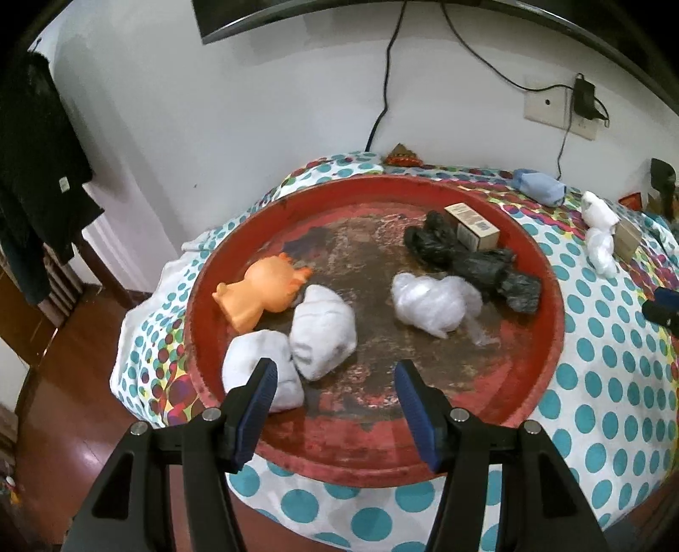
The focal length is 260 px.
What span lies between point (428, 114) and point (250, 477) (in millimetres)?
521

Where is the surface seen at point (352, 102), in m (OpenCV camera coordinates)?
(0.029, -0.330, 0.361)

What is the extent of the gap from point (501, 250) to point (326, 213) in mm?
215

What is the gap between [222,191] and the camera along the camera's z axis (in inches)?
22.41

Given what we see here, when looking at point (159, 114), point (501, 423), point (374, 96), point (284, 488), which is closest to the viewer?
point (501, 423)

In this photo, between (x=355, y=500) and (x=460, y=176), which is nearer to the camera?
(x=355, y=500)

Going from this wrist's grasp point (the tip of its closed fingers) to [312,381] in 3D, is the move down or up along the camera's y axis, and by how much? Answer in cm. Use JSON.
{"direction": "down", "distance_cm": 2.9}

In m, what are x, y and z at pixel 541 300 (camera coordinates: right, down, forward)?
(0.170, 0.006, 0.166)

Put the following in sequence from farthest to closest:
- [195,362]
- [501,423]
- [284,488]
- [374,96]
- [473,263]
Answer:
[374,96]
[473,263]
[195,362]
[284,488]
[501,423]

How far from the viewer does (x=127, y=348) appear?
393mm

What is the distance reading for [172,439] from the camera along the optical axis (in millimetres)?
63

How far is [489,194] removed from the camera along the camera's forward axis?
319mm

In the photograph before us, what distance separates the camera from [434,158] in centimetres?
40.3

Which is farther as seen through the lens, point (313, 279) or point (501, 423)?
point (313, 279)

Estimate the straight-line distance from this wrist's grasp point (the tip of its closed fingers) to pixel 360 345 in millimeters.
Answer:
69

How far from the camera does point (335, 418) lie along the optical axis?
161mm

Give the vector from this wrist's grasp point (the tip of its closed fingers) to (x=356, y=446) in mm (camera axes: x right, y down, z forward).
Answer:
(14, 62, 15)

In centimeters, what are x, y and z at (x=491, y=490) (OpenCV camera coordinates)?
(9.8, 12.3, 10.5)

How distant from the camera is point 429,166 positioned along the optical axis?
401mm

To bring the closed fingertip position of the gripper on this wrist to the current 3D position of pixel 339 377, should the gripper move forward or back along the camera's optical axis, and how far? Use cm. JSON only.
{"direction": "forward", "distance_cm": 5.1}

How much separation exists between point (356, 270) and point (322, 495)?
0.643 feet

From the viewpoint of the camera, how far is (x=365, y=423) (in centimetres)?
15.5

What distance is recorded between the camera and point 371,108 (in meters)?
0.363

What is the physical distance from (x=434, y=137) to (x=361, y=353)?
0.397 metres

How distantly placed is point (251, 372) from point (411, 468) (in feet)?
0.334

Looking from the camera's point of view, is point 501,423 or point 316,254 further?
point 316,254

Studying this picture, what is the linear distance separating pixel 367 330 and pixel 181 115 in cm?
61.5
